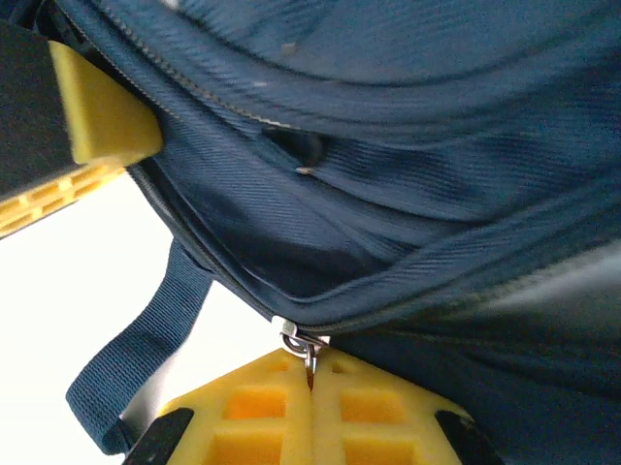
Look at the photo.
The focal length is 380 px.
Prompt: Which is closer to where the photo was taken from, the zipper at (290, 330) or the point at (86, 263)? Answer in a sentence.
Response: Comparing how far the zipper at (290, 330) and the point at (86, 263) are from the camera, the nearer is the zipper at (290, 330).

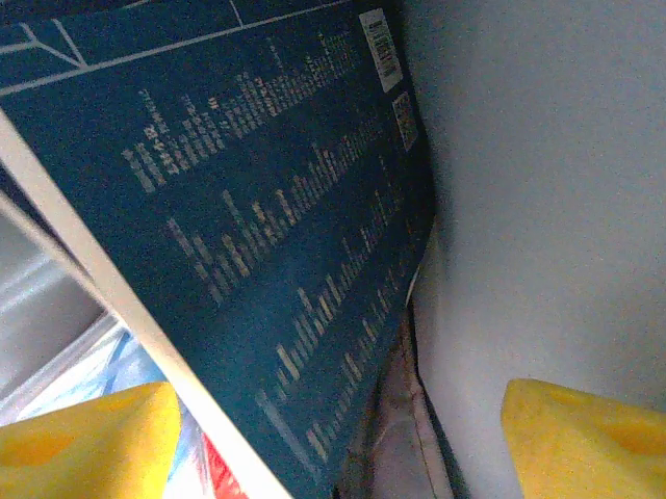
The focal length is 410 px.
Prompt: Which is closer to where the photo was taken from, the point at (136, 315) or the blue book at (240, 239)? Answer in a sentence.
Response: Comparing how far the point at (136, 315) and the blue book at (240, 239) are from the camera, the nearer is the point at (136, 315).

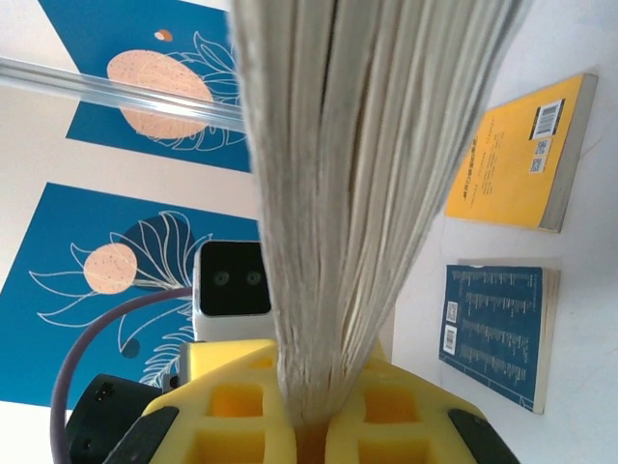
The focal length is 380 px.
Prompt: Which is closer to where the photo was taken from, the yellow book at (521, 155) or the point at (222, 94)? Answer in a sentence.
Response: Comparing how far the yellow book at (521, 155) and the point at (222, 94) are from the camera, the nearer is the yellow book at (521, 155).

